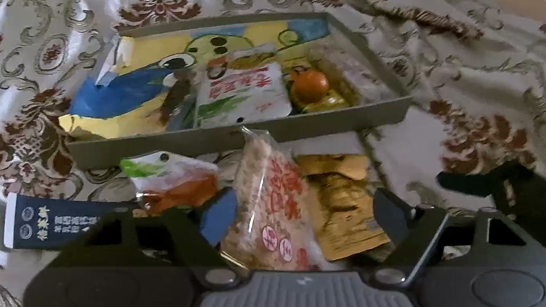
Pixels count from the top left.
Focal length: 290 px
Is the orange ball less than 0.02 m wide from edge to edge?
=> no
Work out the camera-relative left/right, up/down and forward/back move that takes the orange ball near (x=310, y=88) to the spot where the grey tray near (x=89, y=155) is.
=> left 0.191 m, down 0.062 m, back 0.092 m
